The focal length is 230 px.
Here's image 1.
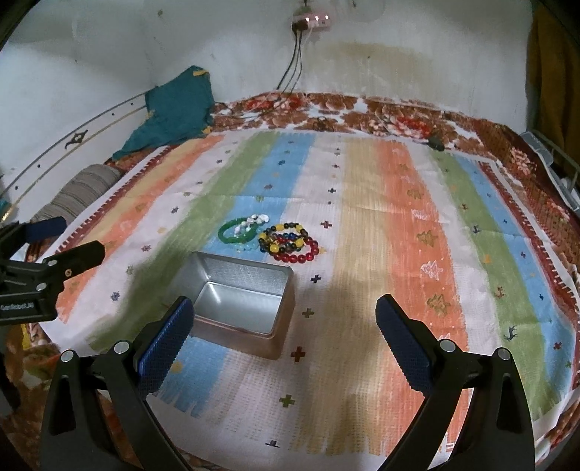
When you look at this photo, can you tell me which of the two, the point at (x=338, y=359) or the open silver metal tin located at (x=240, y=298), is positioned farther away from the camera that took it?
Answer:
The open silver metal tin located at (x=240, y=298).
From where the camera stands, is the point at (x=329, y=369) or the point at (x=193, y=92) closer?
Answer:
The point at (x=329, y=369).
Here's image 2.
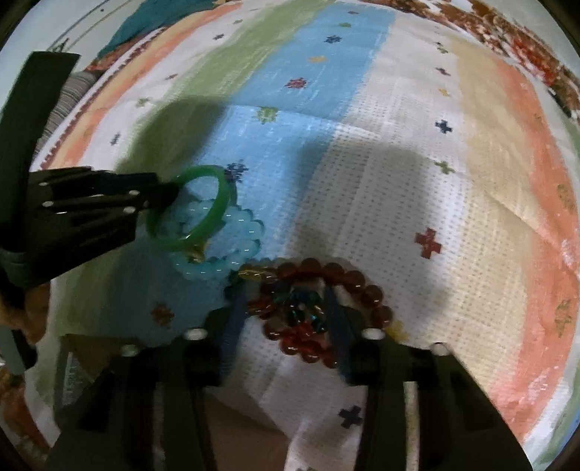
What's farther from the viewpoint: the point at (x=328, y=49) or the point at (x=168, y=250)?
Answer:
The point at (x=328, y=49).
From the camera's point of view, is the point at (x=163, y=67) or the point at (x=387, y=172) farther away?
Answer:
The point at (x=163, y=67).
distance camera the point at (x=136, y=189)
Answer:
13.1 cm.
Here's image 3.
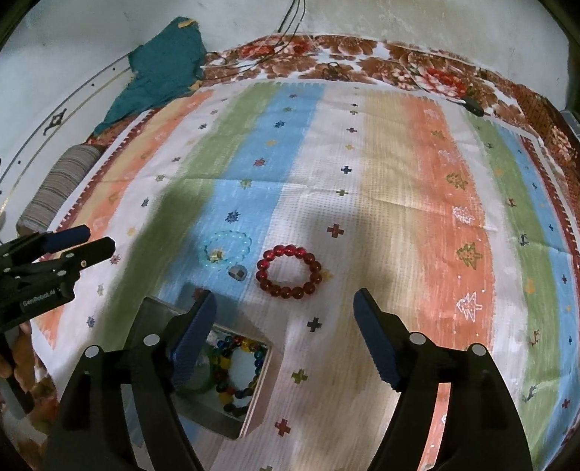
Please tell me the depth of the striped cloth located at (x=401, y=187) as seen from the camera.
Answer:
30.0 cm.
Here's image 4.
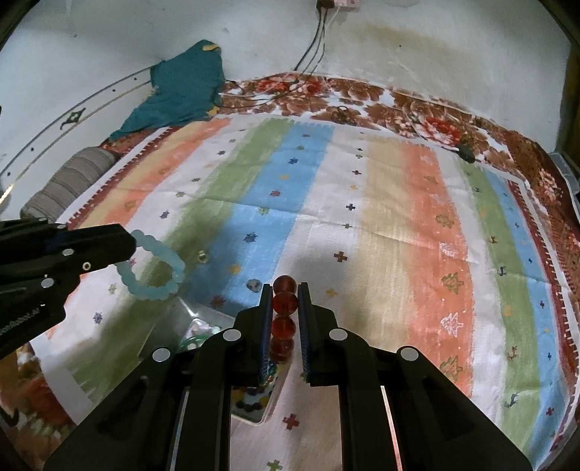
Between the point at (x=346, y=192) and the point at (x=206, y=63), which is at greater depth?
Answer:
The point at (x=206, y=63).
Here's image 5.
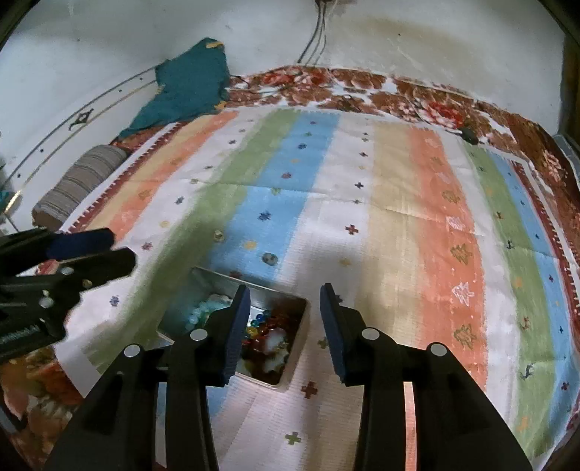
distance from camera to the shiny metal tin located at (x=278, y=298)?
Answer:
23.2 cm.
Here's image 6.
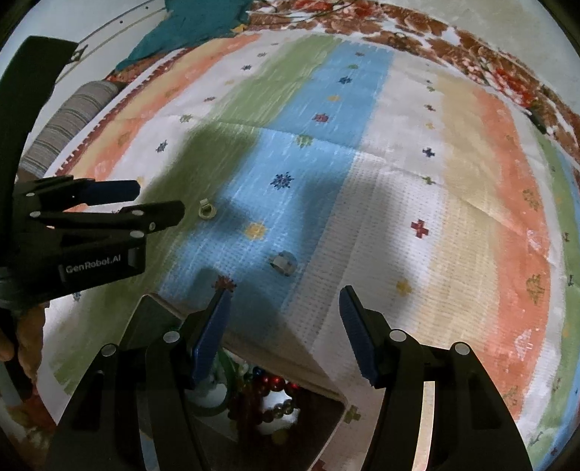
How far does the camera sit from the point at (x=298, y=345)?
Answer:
16.7 cm.
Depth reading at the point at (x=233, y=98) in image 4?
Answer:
79.2 cm.
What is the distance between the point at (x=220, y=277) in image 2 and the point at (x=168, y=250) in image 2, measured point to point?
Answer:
4.7 cm.
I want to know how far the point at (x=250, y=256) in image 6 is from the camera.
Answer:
20.0 cm.
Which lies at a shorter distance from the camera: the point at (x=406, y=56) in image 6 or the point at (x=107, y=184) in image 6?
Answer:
The point at (x=107, y=184) in image 6.
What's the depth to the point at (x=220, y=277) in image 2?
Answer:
14.0 cm.
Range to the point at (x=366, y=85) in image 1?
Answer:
82.9 cm.
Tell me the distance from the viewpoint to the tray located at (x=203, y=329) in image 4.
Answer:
25.5 cm.
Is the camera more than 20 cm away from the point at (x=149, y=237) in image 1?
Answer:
Yes.
